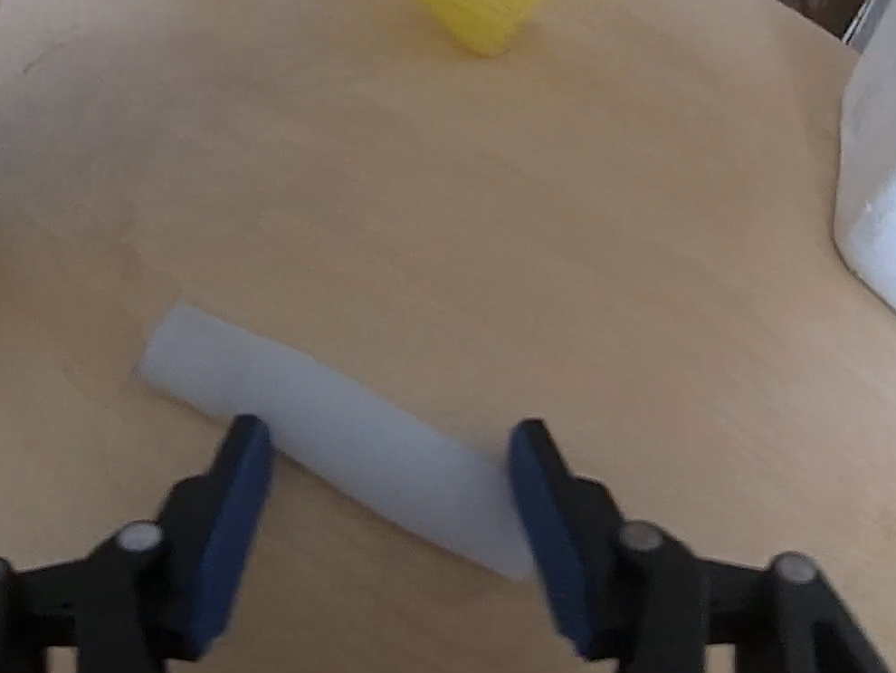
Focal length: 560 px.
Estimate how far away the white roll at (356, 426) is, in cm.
13.1
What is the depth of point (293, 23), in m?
0.227
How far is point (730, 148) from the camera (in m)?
0.200
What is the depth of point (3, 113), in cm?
18.9
